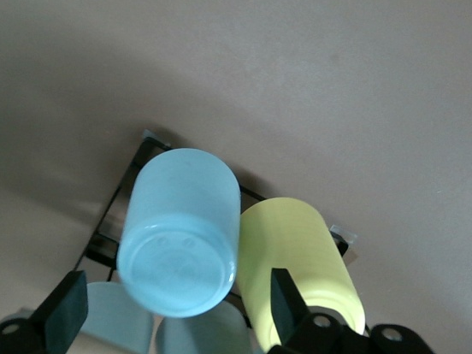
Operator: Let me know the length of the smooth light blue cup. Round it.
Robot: 4 inches
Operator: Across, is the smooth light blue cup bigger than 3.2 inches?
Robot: no
